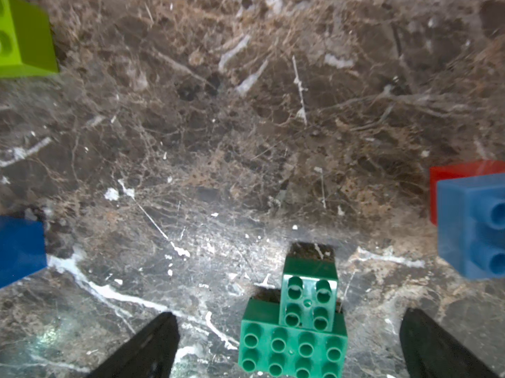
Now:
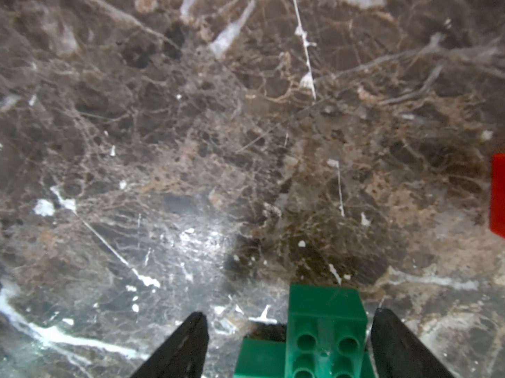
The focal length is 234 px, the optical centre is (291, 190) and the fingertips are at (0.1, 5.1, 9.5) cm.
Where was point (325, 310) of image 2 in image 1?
[309, 273]
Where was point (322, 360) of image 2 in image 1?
[306, 309]
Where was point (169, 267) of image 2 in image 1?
[197, 242]
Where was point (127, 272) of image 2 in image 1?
[166, 244]
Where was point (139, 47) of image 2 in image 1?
[189, 87]
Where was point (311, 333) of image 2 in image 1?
[298, 287]
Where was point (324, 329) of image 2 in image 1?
[308, 286]
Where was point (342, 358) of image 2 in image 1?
[320, 308]
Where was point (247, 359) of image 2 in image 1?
[251, 313]
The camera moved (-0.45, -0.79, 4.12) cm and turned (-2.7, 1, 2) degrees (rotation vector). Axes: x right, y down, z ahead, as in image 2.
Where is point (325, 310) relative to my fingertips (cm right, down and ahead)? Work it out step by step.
Match in image 1: (309, 273)
Lens distortion: small
Corrected for the turn = (309, 273) rotated by (2.7, -1, -2) degrees = (307, 260)
Shift in y = 260 − 310 = -50 px
Pixels from centre = 260 − 190 = 70 px
Depth = (focal length × move down − pixels from centre × move ahead) / shift = (234 × (-0.79) − 70 × 4.12) / (-50) = (-184.86 − 288.4) / (-50) = -473.26 / (-50) = 9.5 cm
Right of the camera ≈ 1.4 cm
Down from the camera ≈ 4.5 cm
Offset = (right, down, depth) − fingertips = (1.4, 4.5, 9.5) − (0.1, 5.1, 9.5) = (1.3, -0.6, 0.0) cm
Would closing now pinch that exact spot? yes
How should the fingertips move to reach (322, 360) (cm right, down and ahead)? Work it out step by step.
Match in image 1: (306, 309)
Lens distortion: small
Corrected for the turn = (306, 309) rotated by (2.7, -1, -2) degrees = (305, 295)
Shift in y = 295 − 360 = -65 px
Pixels from centre = 295 − 190 = 105 px
Depth = (focal length × move down − pixels from centre × move ahead) / shift = (234 × (-0.79) − 105 × 4.12) / (-65) = (-184.86 − 432.6) / (-65) = -617.46 / (-65) = 9.5 cm
Right of the camera ≈ 1.3 cm
Down from the camera ≈ 6.5 cm
Offset = (right, down, depth) − fingertips = (1.3, 6.5, 9.5) − (0.1, 5.1, 9.5) = (1.2, 1.4, 0.0) cm
Would closing now pinch that exact spot? maybe
